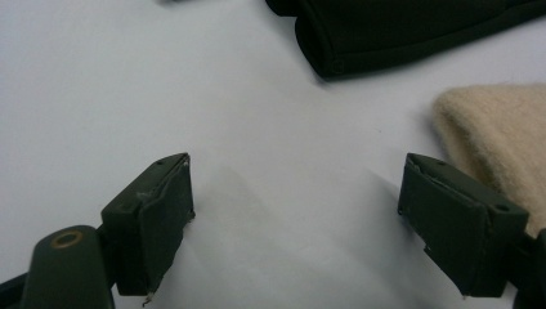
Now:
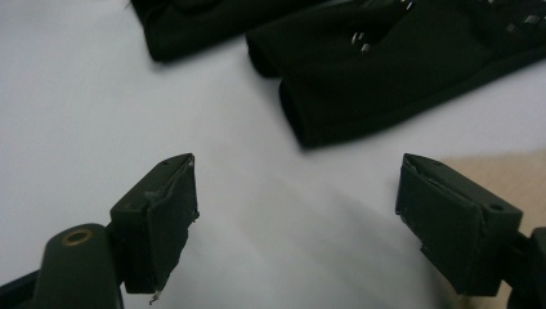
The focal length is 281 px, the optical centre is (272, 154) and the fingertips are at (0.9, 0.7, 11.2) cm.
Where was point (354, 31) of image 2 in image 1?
out of view
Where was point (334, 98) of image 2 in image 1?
[356, 26]
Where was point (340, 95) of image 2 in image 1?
[363, 24]
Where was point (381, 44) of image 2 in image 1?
out of view
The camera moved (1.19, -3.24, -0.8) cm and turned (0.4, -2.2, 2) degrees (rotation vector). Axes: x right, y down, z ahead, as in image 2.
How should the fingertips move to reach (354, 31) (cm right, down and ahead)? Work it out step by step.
In image 1: out of view, so can't triangulate
Estimated depth ≈ 16.2 cm
Right of the camera = (x - centre x) * depth / focal length = (354 - 272) * 16.2 / 281 = 4.7 cm
Down from the camera = (y - centre y) * depth / focal length = (31 - 154) * 16.2 / 281 = -7.1 cm
From the fingertips = (right, down, depth) - fingertips = (4.7, -7.1, 16.2) - (0.9, 0.7, 11.2) = (3.8, -7.8, 5.0) cm
Would closing now pinch that exact spot? no
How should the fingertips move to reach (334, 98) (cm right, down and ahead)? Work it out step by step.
In image 1: (356, 26)
Lens distortion: small
Corrected for the turn = (356, 26) rotated by (-0.4, 2.2, -2) degrees = (363, 24)
Shift in y = 24 - 98 = -74 px
Pixels from centre = 24 - 154 = -130 px
Depth = (focal length * move down - pixels from centre * move ahead) / shift = (281 * (-3.24) - (-130) * (-0.8)) / (-74) = (-910.44 - 104) / (-74) = -1014.44 / (-74) = 13.7 cm
Right of the camera = (x - centre x) * depth / focal length = (334 - 272) * 13.7 / 281 = 3.0 cm
Down from the camera = (y - centre y) * depth / focal length = (98 - 154) * 13.7 / 281 = -2.7 cm
From the fingertips = (right, down, depth) - fingertips = (3.0, -2.7, 13.7) - (0.9, 0.7, 11.2) = (2.1, -3.4, 2.5) cm
Would closing now pinch that exact spot? no
